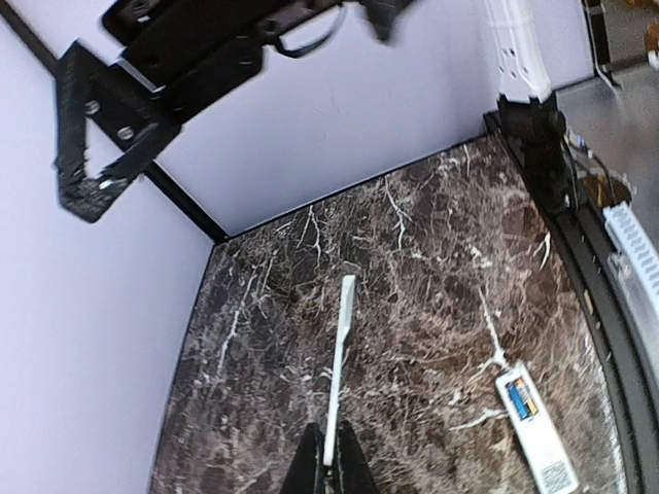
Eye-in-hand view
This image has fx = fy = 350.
(1) Pixel x=180, y=365 further away than pixel x=45, y=355? Return JSON.
Solution: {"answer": true}
(2) Which sits further from the lens, pixel x=279, y=353 or pixel x=382, y=340? Return JSON.
Solution: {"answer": "pixel x=279, y=353"}
(3) How much distance lies between pixel x=279, y=353 and pixel x=180, y=365, point to point in inches? Round it. Return JSON.
Solution: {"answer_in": 10}
